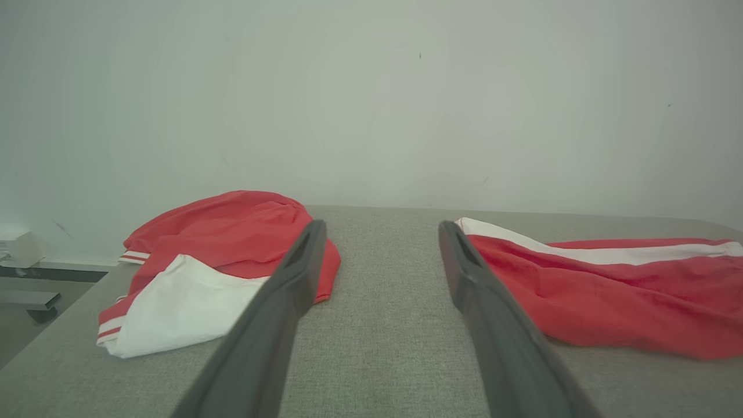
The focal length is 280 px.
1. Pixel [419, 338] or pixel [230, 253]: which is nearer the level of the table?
pixel [419, 338]
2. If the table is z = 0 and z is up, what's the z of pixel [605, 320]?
2.2 cm
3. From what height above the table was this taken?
20.9 cm
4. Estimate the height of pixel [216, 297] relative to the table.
2.5 cm
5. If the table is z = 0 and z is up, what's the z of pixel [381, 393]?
0.0 cm
